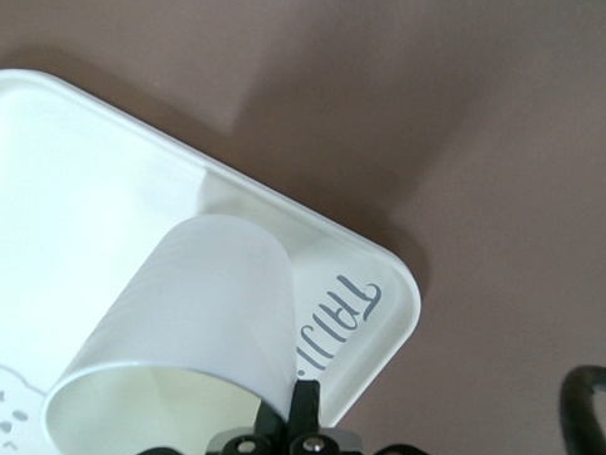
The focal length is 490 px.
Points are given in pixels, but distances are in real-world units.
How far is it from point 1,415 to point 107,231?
16.6cm

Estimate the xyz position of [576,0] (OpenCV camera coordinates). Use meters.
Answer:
(0.101, -0.084, 0.174)

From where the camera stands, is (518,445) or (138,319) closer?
(138,319)

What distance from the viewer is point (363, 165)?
0.695ft

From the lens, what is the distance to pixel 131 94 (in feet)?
0.690

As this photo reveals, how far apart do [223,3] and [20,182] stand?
0.128 metres

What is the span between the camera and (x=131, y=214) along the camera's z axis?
0.232 metres

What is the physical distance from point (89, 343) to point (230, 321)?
3.9 cm

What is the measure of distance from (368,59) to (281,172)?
61 mm

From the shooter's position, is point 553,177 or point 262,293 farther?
point 553,177

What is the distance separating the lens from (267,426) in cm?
12.9

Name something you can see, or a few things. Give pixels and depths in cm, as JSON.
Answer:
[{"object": "tray", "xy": [34, 202], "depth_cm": 23.5}, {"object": "cup", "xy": [190, 316], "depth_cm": 13.9}]

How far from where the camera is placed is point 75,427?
6.01 inches

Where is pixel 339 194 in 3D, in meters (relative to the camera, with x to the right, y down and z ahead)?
(0.017, -0.015, 0.219)

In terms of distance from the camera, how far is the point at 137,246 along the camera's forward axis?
0.788ft

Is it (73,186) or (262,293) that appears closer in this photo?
(262,293)

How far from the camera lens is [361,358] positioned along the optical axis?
25.2 centimetres

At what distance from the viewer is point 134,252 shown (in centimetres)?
24.2
